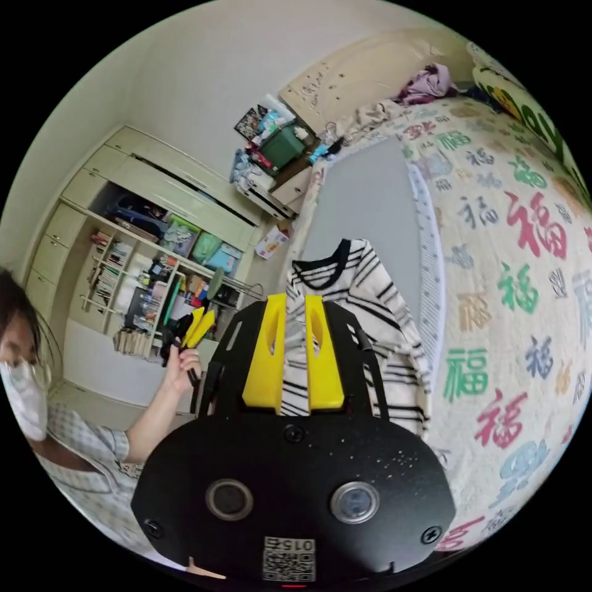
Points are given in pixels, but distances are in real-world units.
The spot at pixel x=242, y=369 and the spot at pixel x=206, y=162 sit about two hundred ninety-six centimetres from each other.
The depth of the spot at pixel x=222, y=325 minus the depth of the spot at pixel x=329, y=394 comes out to two hundred forty-six centimetres.
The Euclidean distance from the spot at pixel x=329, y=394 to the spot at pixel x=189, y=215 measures two hundred fifty-nine centimetres.
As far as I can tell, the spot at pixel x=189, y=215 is one hundred eighty-six centimetres from the camera.
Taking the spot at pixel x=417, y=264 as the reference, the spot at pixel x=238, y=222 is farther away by one hundred ninety-four centimetres.
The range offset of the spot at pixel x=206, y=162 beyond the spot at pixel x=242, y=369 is one hundred seventy-three centimetres.
